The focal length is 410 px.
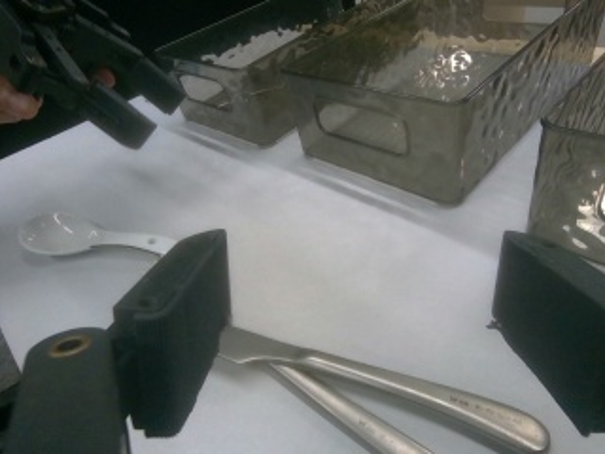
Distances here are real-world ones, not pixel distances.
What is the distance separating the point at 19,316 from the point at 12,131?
460 millimetres

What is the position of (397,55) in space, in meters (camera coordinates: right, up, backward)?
(0.096, 0.172, -0.407)

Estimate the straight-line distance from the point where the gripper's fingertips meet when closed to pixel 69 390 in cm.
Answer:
7.4

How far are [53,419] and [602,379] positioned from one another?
8.3 cm

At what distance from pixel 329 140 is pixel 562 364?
26.5 centimetres

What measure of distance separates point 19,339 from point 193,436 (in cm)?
15.3

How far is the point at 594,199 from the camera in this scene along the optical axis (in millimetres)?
191

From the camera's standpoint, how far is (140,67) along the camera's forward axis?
1.033ft

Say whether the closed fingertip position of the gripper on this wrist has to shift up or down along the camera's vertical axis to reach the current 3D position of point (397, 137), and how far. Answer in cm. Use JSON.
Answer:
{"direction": "up", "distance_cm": 6.9}

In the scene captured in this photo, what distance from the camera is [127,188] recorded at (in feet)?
1.269

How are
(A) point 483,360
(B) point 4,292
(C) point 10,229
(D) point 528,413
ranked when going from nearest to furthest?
(D) point 528,413
(A) point 483,360
(B) point 4,292
(C) point 10,229

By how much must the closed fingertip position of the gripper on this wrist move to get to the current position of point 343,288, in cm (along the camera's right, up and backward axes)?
(1.0, -2.8, -13.2)

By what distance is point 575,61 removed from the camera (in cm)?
33.8

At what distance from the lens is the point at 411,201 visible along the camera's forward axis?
286 mm

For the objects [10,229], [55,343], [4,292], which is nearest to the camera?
[55,343]

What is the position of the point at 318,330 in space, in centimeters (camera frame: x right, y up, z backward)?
(0.9, -5.7, -22.6)

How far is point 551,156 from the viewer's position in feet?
0.641

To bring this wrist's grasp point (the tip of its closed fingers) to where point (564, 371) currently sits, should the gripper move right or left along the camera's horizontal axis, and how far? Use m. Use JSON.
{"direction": "right", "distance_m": 0.035}

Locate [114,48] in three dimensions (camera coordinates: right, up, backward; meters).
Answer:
(-0.135, 0.129, -0.303)

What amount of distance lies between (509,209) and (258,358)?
0.184 m

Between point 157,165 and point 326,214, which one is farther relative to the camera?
point 157,165

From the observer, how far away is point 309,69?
335 millimetres

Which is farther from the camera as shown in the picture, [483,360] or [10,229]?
[10,229]

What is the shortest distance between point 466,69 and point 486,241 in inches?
9.97

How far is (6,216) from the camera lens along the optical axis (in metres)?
0.394

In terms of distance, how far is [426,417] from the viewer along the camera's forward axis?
17.8 cm
